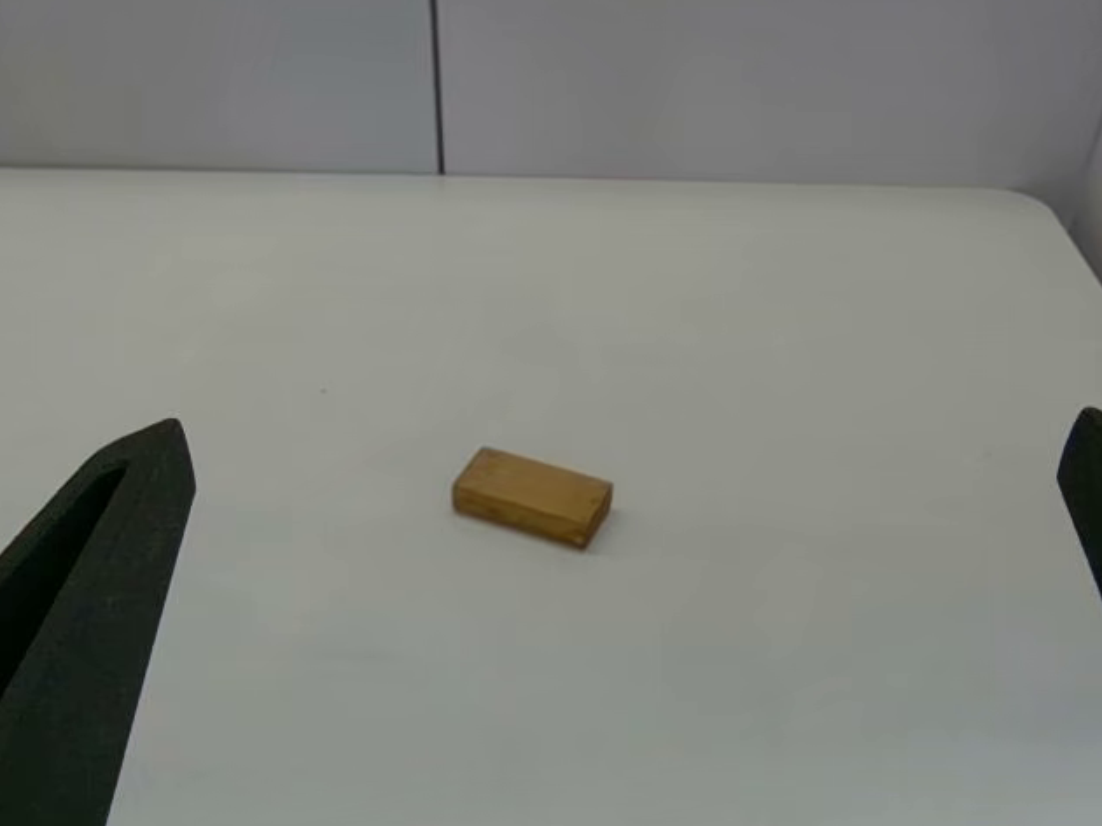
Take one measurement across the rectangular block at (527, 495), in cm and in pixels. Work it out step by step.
Physical size ~ 6.2 cm
Edges: (459, 475), (606, 519)
Size in the image = sqrt((606 - 459)**2 + (519 - 475)**2) = 153 px
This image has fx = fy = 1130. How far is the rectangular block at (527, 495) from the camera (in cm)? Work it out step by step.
Distance from the camera = focal length * physical size / size in the image = 1130 * 6.2 / 153 = 45.8 cm
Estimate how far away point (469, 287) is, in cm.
60.9
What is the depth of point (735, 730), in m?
0.375
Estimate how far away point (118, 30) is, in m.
0.661
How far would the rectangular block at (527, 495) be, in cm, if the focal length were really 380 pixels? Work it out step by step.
Distance from the camera = focal length * physical size / size in the image = 380 * 6.2 / 153 = 15.4 cm
